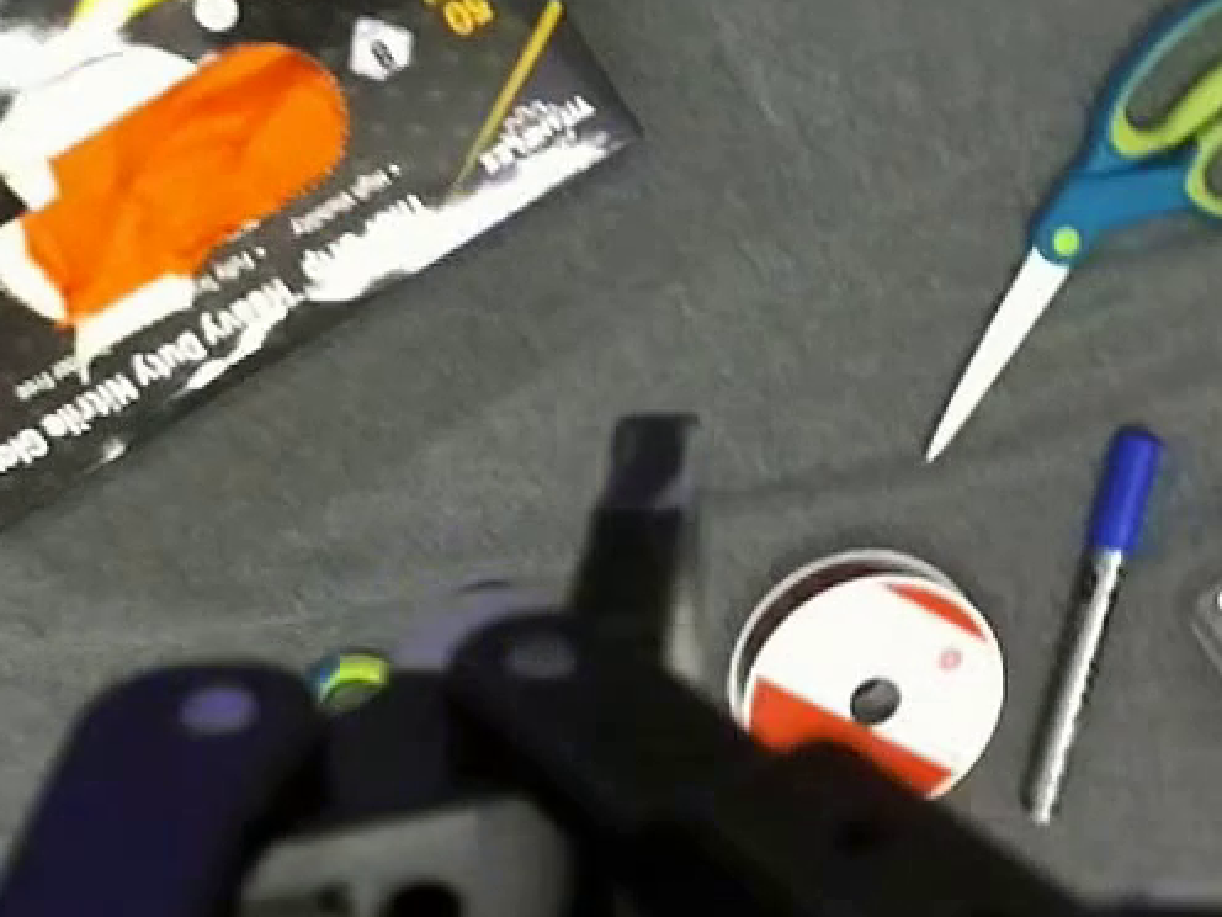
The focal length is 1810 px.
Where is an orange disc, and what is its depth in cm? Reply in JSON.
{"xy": [875, 674], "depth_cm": 66.6}
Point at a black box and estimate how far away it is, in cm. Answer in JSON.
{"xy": [141, 154], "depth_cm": 51.2}
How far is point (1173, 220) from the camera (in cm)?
67.8
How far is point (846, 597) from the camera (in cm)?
65.3
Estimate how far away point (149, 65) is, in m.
0.506
